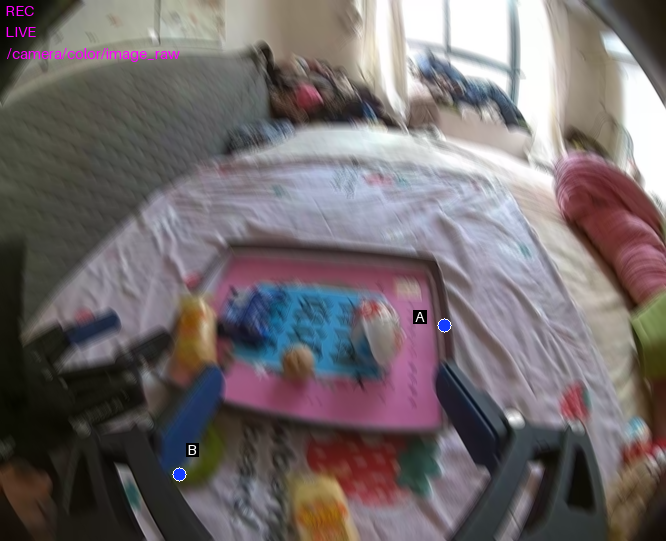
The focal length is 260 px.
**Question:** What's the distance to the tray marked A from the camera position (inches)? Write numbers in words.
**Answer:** Ten inches

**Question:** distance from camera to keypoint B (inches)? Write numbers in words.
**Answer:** Six inches

